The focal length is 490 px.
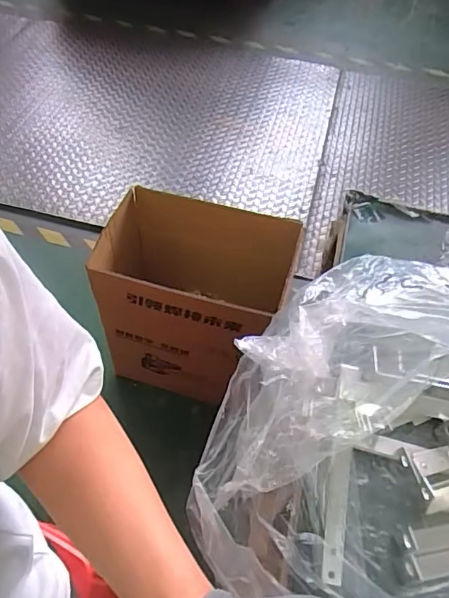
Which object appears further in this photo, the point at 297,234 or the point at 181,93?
the point at 181,93

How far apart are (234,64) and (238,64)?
0.085 ft

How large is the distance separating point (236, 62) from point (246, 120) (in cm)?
36.9

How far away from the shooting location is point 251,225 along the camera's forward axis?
1.027 meters

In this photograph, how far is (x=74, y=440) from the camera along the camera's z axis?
350 mm

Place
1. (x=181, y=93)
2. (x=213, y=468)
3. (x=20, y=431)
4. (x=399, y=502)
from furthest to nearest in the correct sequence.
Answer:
1. (x=181, y=93)
2. (x=399, y=502)
3. (x=213, y=468)
4. (x=20, y=431)

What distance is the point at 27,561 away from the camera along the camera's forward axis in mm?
414

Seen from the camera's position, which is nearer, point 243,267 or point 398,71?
point 243,267

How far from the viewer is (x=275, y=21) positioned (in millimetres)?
2334

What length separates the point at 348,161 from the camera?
1.806 metres

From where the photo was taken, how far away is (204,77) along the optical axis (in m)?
2.012

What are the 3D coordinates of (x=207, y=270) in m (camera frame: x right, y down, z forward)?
(-0.038, -0.063, 1.079)

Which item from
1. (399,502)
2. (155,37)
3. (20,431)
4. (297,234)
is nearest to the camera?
(20,431)

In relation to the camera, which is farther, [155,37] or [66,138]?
[155,37]

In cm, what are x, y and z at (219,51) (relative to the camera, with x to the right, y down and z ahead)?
(-2.2, -109.6, 214.8)

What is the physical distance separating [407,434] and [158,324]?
62.7 cm

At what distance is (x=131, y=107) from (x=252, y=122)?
48.0 cm

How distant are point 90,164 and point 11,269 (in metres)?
1.557

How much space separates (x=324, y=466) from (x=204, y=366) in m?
0.700

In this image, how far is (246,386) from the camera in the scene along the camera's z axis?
0.376m

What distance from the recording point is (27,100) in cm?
185.3

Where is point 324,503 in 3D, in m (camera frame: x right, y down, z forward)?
(0.076, 0.156, 0.383)

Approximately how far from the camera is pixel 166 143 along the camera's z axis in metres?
1.781
